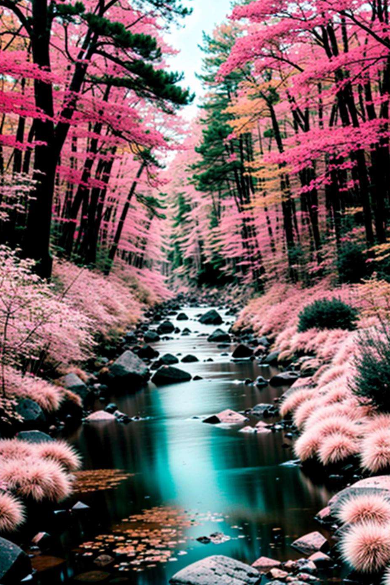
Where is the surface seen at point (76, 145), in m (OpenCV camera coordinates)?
(-4.52, -5.60, 20.77)

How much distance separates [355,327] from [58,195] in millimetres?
13629

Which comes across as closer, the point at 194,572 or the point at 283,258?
the point at 194,572

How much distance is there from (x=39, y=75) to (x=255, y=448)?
25.3 ft

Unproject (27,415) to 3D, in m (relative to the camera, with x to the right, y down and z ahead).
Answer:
(-2.84, 2.09, 9.36)

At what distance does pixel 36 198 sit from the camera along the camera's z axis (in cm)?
1172

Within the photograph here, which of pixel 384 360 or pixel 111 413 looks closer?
pixel 384 360

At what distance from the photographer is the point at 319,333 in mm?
14275

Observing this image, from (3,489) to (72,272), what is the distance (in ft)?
36.5

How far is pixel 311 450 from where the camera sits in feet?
24.0

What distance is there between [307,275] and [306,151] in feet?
30.9

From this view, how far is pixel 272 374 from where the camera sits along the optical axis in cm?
1433

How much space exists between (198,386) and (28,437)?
6383 millimetres

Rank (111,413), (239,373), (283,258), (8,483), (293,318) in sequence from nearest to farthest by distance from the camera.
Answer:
(8,483) → (111,413) → (239,373) → (293,318) → (283,258)

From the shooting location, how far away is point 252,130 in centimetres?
3179

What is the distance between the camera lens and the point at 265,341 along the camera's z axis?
19.0 m

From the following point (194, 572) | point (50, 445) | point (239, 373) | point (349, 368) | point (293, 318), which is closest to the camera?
point (194, 572)

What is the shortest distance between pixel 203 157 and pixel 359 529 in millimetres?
26488

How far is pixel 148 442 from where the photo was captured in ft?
30.5

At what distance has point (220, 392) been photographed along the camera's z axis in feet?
42.4

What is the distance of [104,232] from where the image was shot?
32.5m

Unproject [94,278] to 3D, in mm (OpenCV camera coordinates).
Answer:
(-3820, -553, 20874)

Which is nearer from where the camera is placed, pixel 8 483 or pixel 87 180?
pixel 8 483
